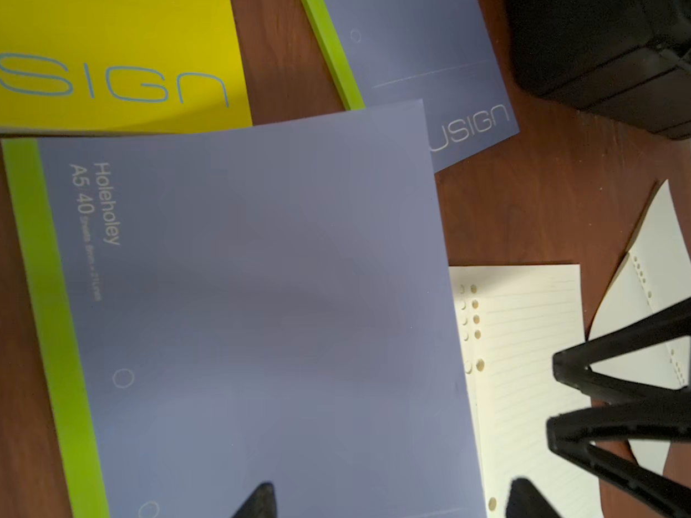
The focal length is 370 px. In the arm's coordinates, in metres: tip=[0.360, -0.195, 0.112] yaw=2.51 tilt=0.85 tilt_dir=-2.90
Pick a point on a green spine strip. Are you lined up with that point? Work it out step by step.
Green spine strip: at (46, 311)
Spot straight below the gripper: (278, 423)
Error right in the image ≈ -0.083 m
Error up in the image ≈ 0.044 m
Image right, in the arm's axes = (cos(yaw), sin(yaw)) = (cos(2.51), sin(2.51)) = (-0.807, 0.590)
Image up, in the arm's axes = (-sin(yaw), cos(yaw)) = (-0.590, -0.807)
Move = error right × image right + error up × image up = -0.083 × (-0.807, 0.590) + 0.044 × (-0.590, -0.807) = (0.041, -0.084) m
Goal = tip + move = (0.360, -0.195) + (0.041, -0.084) = (0.401, -0.279) m
Length of the move = √(0.041² + (-0.084)²) = 0.093 m
Lined up (within 0.02 m)? 0.093 ≥ 0.02, so no
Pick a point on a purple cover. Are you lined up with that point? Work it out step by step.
Purple cover: at (248, 311)
Spot straight below the gripper: (278, 423)
Error right in the image ≈ -0.016 m
Error up in the image ≈ 0.047 m
Image right, in the arm's axes = (cos(yaw), sin(yaw)) = (cos(2.51), sin(2.51)) = (-0.807, 0.590)
Image up, in the arm's axes = (-sin(yaw), cos(yaw)) = (-0.590, -0.807)
Move = error right × image right + error up × image up = -0.016 × (-0.807, 0.590) + 0.047 × (-0.590, -0.807) = (-0.015, -0.047) m
Goal = tip + move = (0.360, -0.195) + (-0.015, -0.047) = (0.345, -0.242) m
Length of the move = √((-0.015)² + (-0.047)²) = 0.049 m
Lined up (within 0.02 m)? 0.049 ≥ 0.02, so no
